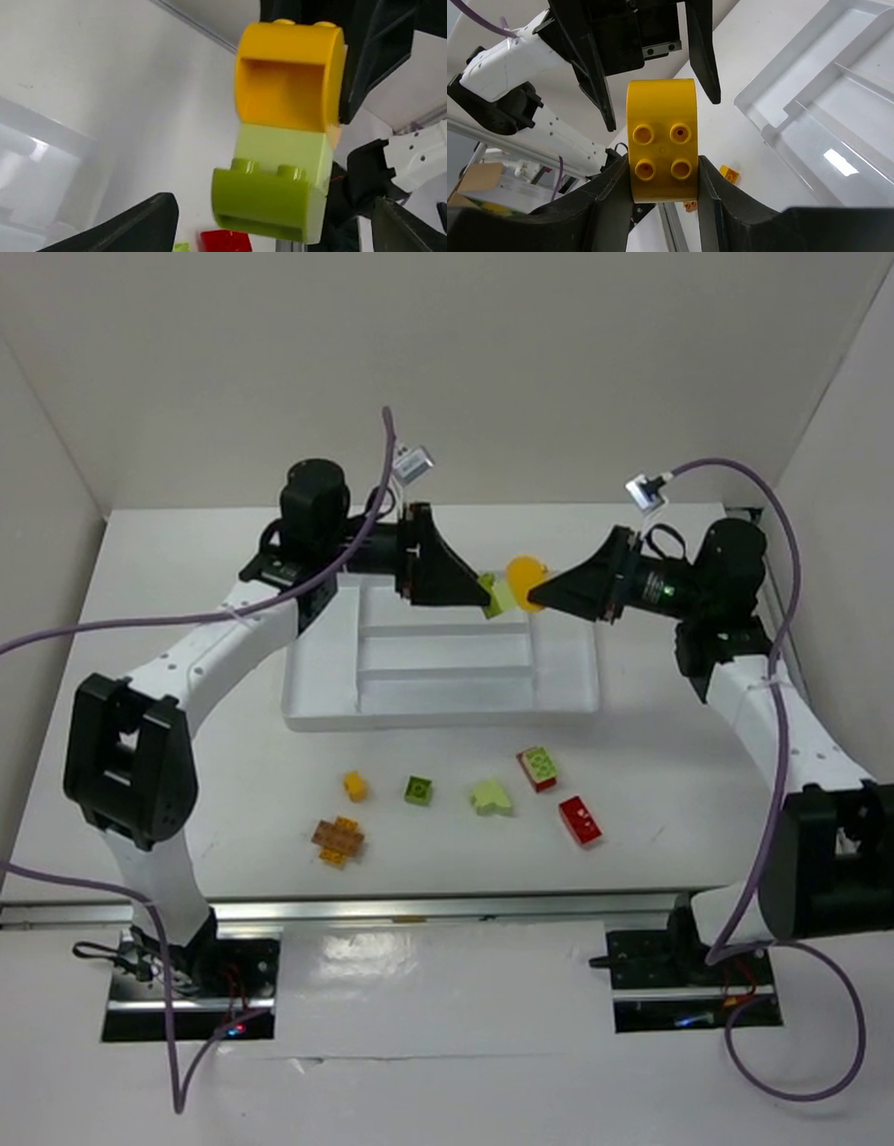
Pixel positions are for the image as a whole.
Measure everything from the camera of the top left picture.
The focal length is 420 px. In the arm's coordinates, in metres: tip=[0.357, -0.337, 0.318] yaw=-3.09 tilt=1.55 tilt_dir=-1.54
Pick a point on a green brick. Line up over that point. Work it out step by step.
Green brick: at (265, 203)
Where the gripper would land: (268, 205)
Offset right in the image ≈ -0.010 m
Offset up in the image ≈ -0.008 m
Image right, in the arm's axes = (cos(yaw), sin(yaw)) = (cos(-3.09), sin(-3.09)) = (-0.999, -0.052)
Image up, in the arm's axes = (-sin(yaw), cos(yaw)) = (0.052, -0.999)
Move = offset right · image right + offset up · image up = -0.010 · (-0.999, -0.052) + (-0.008) · (0.052, -0.999) = (0.010, 0.009) m
Target = tip + move = (0.357, -0.337) + (0.010, 0.009) = (0.367, -0.328) m
Distance to move = √(0.010² + 0.009²) = 0.013 m
Already lined up (within 0.02 m)? 0.013 < 0.02, so yes
